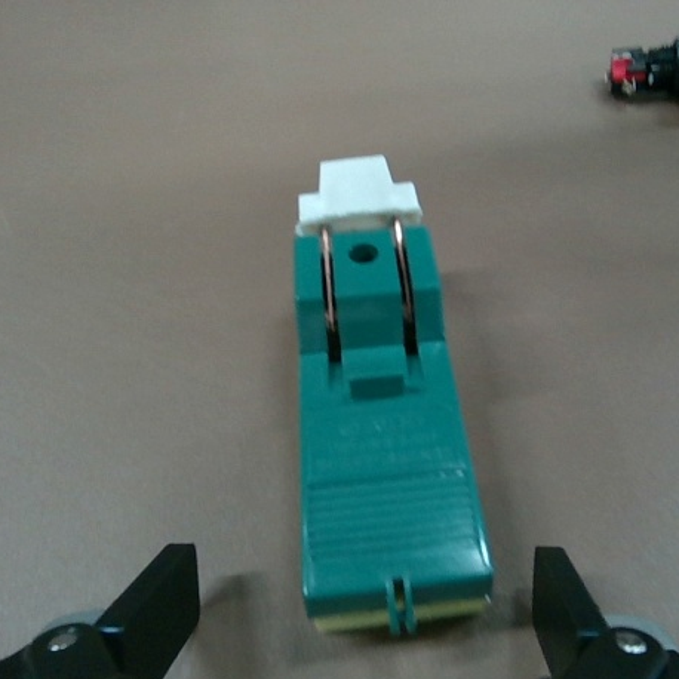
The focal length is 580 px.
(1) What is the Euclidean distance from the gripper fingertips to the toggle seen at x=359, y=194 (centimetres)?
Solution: 11.6
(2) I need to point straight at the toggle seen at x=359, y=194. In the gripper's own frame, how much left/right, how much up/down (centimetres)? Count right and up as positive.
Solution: -0.3, 11.3
